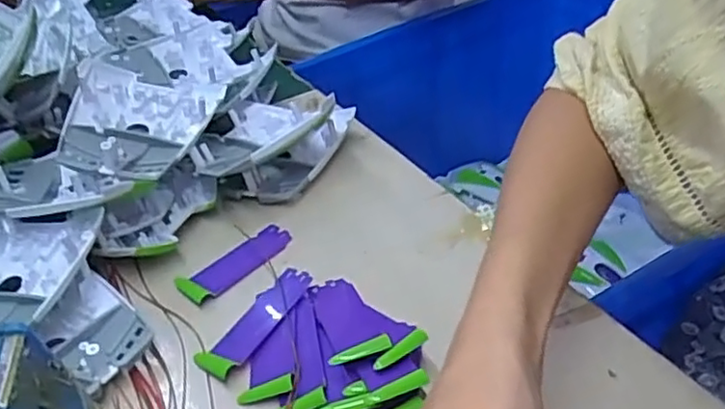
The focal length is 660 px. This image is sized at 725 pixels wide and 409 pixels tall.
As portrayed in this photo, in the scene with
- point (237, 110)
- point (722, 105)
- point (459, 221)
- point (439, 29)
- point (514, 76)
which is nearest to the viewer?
point (722, 105)

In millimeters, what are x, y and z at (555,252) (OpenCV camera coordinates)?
(90, 22, 306)

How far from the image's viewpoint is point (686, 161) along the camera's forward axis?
0.331 meters

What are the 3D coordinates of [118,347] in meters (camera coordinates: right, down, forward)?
(-0.135, 0.079, 0.364)

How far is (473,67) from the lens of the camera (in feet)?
2.868

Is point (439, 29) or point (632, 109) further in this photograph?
point (439, 29)

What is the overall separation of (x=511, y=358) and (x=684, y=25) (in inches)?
7.11

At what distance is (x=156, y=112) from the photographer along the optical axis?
0.469 meters

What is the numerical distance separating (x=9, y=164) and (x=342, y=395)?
286 millimetres

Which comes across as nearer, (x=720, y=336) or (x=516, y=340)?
(x=516, y=340)

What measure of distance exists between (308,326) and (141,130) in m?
0.191

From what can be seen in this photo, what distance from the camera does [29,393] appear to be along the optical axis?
0.252 m

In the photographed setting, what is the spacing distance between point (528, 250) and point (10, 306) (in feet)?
0.935

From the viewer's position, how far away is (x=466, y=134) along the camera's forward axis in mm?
933

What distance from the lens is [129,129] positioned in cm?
44.8

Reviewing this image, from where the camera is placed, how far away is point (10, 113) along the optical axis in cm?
45.4

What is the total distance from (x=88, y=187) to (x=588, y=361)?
0.313 metres

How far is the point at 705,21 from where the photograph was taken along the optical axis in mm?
300

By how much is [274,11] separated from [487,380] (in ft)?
2.598

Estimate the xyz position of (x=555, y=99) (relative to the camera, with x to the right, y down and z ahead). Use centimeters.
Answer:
(11.2, -6.0, 38.1)

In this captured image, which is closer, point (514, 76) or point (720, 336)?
point (720, 336)

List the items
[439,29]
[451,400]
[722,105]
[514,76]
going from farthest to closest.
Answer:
[514,76]
[439,29]
[722,105]
[451,400]

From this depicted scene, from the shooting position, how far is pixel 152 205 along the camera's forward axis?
0.444 meters
